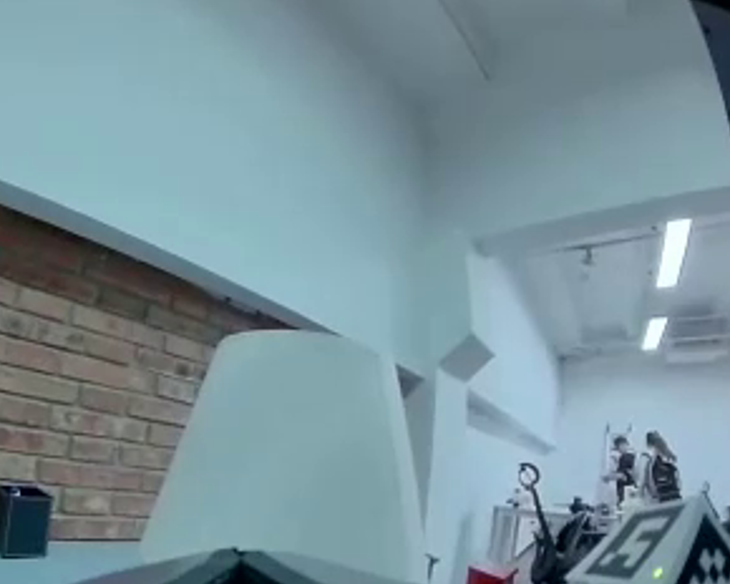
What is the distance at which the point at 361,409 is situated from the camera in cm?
23.7

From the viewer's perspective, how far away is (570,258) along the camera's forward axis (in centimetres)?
379.5

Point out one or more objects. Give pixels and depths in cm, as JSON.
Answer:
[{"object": "shade", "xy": [295, 456], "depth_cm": 20.5}]

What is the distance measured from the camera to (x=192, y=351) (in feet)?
3.03

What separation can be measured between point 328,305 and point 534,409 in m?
3.39

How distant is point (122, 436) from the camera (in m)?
0.70

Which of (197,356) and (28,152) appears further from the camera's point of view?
(197,356)

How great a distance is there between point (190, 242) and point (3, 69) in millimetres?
575

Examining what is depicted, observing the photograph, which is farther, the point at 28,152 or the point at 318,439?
the point at 28,152

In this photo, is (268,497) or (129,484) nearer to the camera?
(268,497)

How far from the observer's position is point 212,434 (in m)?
0.21

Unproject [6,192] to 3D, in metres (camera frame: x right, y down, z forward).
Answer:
(-0.654, -0.230, 0.515)

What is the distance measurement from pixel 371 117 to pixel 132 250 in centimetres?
146.1

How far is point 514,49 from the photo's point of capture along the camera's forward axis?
2.28 meters

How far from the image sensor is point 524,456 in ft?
13.38

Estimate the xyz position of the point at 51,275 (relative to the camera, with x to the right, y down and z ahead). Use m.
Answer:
(-0.664, -0.063, 0.642)

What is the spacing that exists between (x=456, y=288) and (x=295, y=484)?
5.756ft

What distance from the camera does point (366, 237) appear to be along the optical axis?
1570 mm
